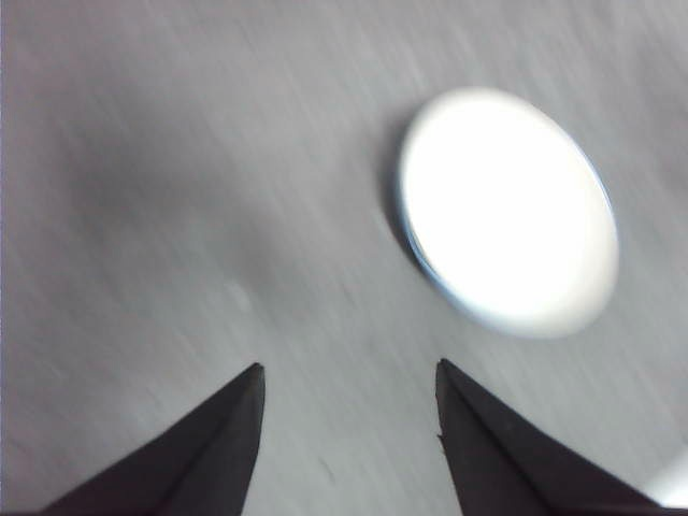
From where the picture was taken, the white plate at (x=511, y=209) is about 43.2 centimetres away.
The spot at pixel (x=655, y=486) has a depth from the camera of 40.0 centimetres.
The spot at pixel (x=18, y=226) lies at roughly 31.5 centimetres from the camera.
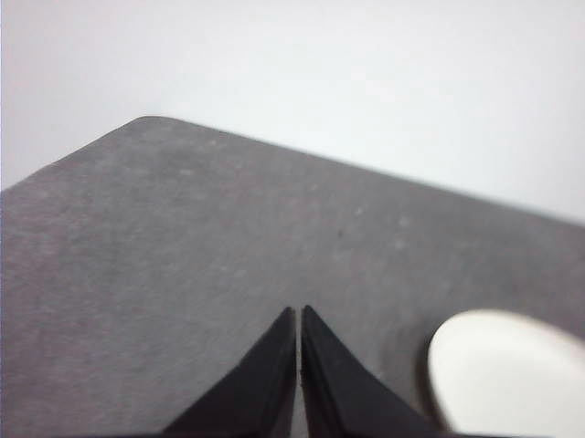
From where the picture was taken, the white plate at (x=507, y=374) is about 34.3 centimetres away.
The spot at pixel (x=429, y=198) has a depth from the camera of 67.9 centimetres.
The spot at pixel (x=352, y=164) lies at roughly 73.2 centimetres from the camera.
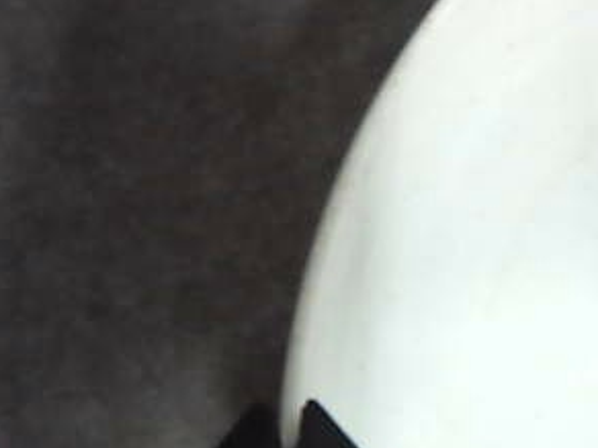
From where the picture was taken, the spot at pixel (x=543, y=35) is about 14.8 centimetres away.
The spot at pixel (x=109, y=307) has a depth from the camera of 13.9 centimetres.
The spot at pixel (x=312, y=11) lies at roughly 14.6 centimetres from the camera.
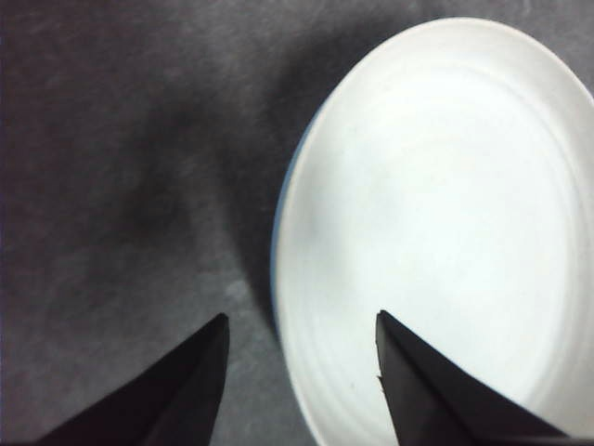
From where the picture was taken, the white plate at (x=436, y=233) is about 19.6 centimetres away.
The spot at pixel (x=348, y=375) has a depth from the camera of 17.5 centimetres.
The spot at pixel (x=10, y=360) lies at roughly 13.9 centimetres from the camera.
